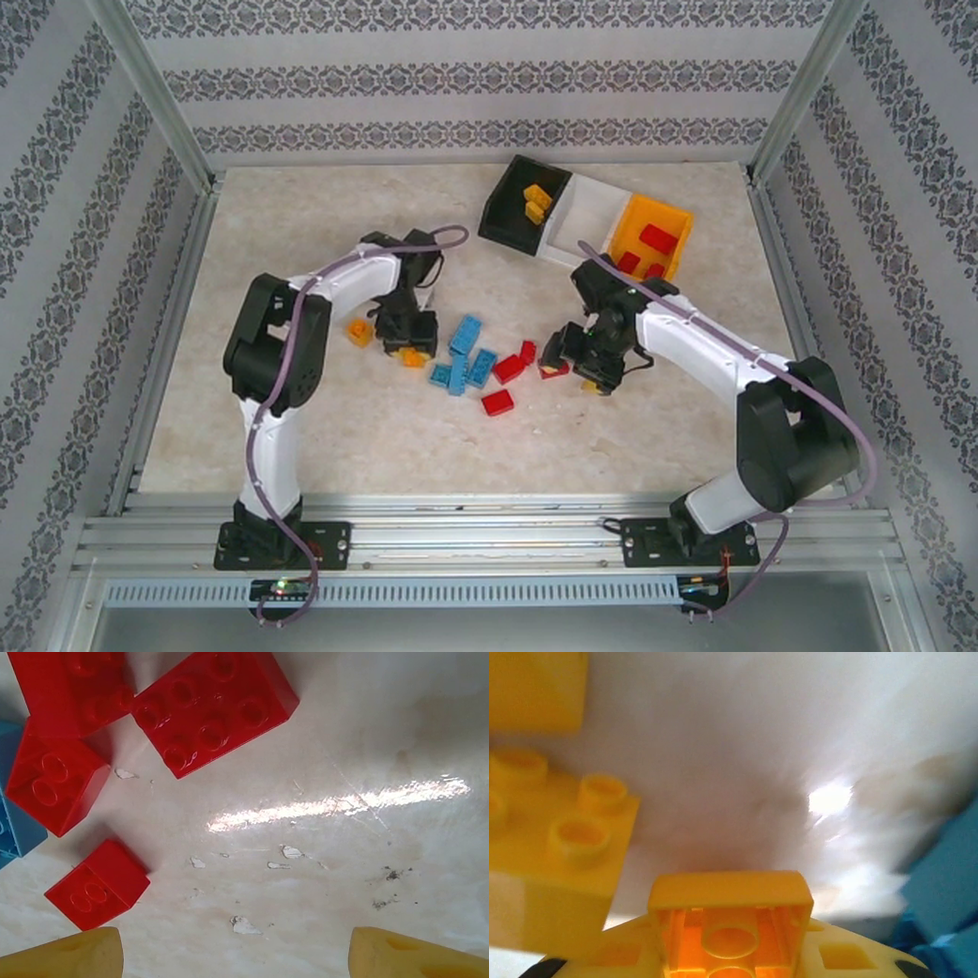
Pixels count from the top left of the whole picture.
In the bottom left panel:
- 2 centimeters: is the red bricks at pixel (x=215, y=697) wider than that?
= Yes.
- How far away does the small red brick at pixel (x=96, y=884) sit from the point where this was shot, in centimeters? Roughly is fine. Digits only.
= 18
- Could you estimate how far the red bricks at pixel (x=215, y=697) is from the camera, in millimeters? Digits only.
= 114
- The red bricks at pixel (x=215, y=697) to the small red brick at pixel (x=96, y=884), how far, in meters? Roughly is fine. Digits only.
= 0.11
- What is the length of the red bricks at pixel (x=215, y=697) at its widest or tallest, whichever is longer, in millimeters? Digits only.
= 50
